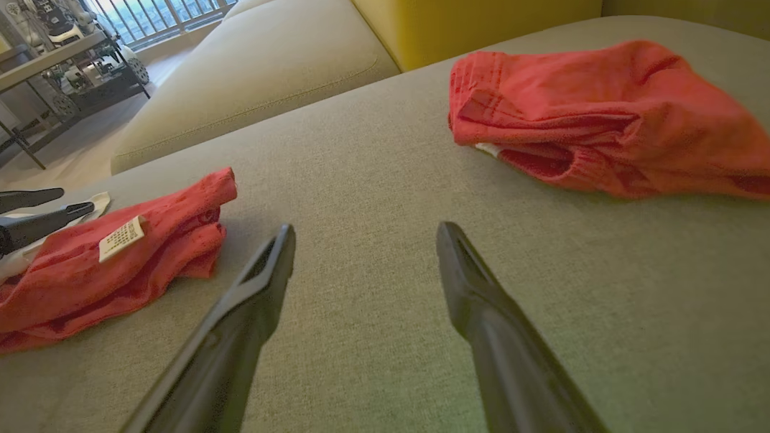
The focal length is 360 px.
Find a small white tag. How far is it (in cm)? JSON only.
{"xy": [127, 234], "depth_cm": 19.7}
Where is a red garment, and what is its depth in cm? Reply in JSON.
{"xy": [606, 119], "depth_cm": 16.9}
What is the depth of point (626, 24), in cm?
39.7
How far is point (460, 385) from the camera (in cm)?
14.6
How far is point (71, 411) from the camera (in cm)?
18.4
